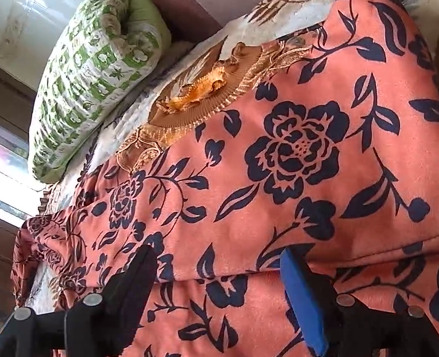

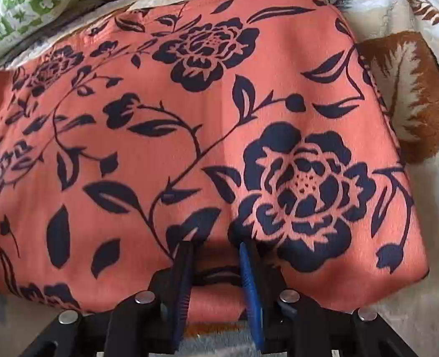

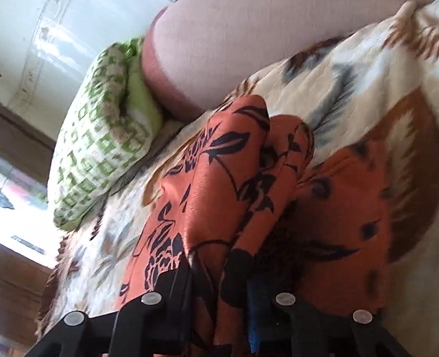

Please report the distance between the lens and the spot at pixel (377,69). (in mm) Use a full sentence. Relative to the camera, the spot at pixel (377,69) sits at a depth of 225 millimeters.
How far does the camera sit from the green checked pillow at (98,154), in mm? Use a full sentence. The camera sees the green checked pillow at (98,154) at a depth of 502 millimeters.
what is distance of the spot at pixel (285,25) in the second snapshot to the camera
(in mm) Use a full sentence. From where the picture was taken, the spot at pixel (285,25) in the second snapshot is about 141 millimeters away.
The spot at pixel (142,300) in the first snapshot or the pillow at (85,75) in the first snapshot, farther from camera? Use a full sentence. Of the pair the spot at pixel (142,300) in the first snapshot and the pillow at (85,75) in the first snapshot, the one farther out is the pillow at (85,75) in the first snapshot.
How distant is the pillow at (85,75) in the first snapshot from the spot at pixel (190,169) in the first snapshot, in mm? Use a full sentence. A straight line from the spot at pixel (190,169) in the first snapshot to the pillow at (85,75) in the first snapshot would be 322 millimeters long.
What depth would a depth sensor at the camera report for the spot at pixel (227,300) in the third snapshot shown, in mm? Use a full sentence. The distance between the lens and the spot at pixel (227,300) in the third snapshot shown is 83 millimeters.
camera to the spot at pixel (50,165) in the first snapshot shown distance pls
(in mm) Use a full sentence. The camera is separated from the spot at pixel (50,165) in the first snapshot shown by 531 millimeters.
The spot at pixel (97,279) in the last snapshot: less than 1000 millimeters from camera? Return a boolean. True
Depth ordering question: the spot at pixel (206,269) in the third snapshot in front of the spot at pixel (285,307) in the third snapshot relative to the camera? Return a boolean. False
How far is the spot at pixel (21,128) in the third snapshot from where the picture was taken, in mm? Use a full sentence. The depth of the spot at pixel (21,128) in the third snapshot is 988 millimeters.
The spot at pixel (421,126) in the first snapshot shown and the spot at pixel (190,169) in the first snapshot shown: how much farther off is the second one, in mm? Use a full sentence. Relative to the camera, the spot at pixel (190,169) in the first snapshot shown is deeper than the spot at pixel (421,126) in the first snapshot shown by 127 millimeters.
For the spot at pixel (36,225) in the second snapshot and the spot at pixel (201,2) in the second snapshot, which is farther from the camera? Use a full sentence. Looking at the spot at pixel (36,225) in the second snapshot and the spot at pixel (201,2) in the second snapshot, the one further back is the spot at pixel (201,2) in the second snapshot.
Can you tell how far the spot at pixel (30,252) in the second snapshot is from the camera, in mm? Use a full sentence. In camera coordinates, the spot at pixel (30,252) in the second snapshot has a depth of 116 millimeters.
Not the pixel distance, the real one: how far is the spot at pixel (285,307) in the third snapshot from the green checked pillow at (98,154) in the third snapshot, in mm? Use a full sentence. distance from the spot at pixel (285,307) in the third snapshot to the green checked pillow at (98,154) in the third snapshot is roughly 522 millimeters
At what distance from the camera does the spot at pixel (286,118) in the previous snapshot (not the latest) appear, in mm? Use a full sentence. The range from the camera to the spot at pixel (286,118) in the previous snapshot (not the latest) is 122 millimeters.
